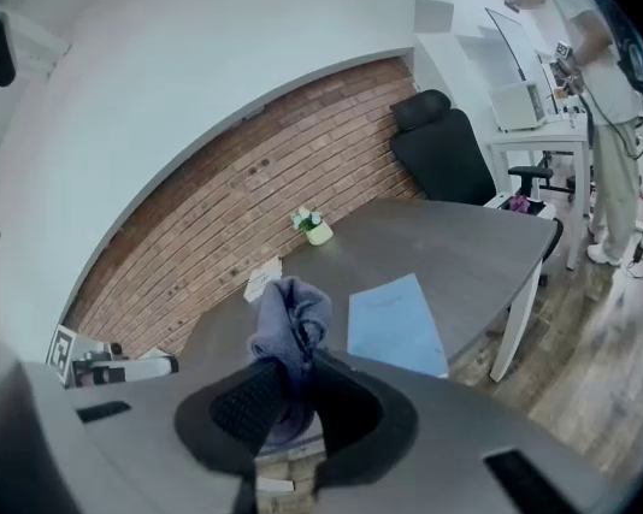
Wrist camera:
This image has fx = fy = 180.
### Compare the depth of the surface at 149,185 and the surface at 263,421. Which is farther?
The surface at 149,185

### how far apart the surface at 328,167 and the bunched dark blue cloth at 288,314
Roughly is fine. Don't use digits.
Eight hundred ninety-three millimetres

### The surface at 328,167 — depth? Roughly is fine. Don't use digits.
Eight hundred fifty-seven millimetres

### what is distance of the bunched dark blue cloth at 288,314 to the camera
Roughly is fine. Don't use digits.
One hundred five millimetres

### Measured from the camera, is the surface at 332,325 farther than the surface at 410,201? Reply YES or NO.
NO

